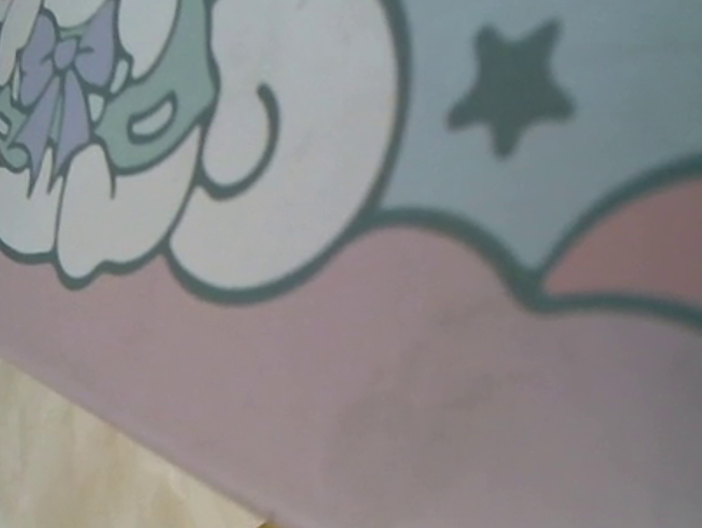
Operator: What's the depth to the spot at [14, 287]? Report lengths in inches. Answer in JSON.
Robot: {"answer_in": 2.4}
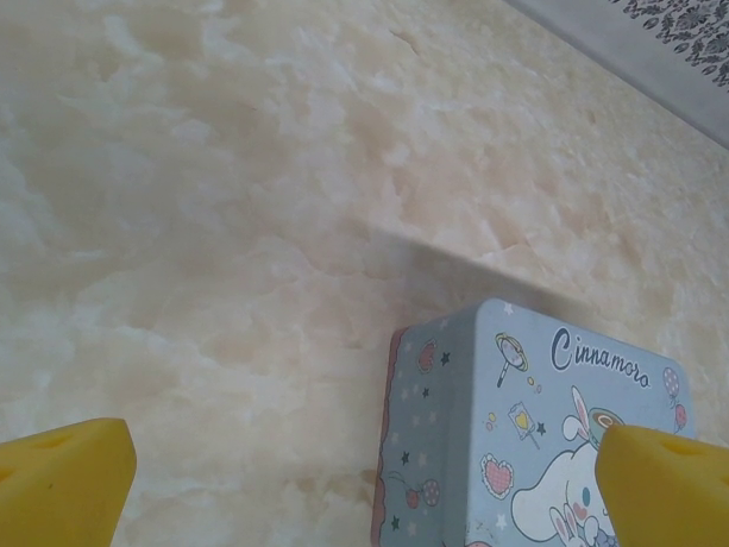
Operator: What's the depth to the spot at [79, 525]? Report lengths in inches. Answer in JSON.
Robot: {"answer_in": 3.1}
